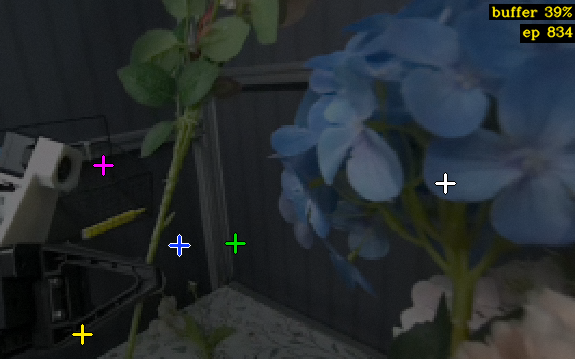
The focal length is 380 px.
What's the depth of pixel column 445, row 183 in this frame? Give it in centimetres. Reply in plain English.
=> About 12 centimetres.
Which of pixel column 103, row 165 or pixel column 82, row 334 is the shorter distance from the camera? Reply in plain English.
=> Going with pixel column 82, row 334.
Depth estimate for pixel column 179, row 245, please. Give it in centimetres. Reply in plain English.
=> Pixel column 179, row 245 sits about 87 centimetres away.
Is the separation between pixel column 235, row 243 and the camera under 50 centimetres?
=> No
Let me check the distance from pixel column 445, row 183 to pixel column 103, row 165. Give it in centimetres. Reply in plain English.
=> Roughly 70 centimetres.
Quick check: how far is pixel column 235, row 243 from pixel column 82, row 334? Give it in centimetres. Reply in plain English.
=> About 68 centimetres, straight-line.
